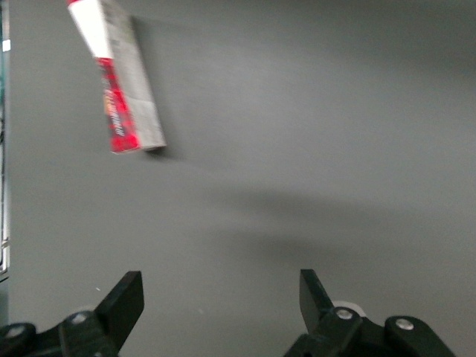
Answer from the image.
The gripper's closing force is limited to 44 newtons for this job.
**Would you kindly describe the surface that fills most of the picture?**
It is a plain, smooth grey surface with some soft shadows on it.

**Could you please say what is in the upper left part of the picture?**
It is a box-shaped package with red and white on one side and a greyish side, partly cut off by the top edge.

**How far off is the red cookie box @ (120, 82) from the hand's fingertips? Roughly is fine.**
Looks like 0.32 m.

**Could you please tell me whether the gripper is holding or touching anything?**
No, the gripper's jaws are open and empty.

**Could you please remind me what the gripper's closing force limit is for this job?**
44 newtons.

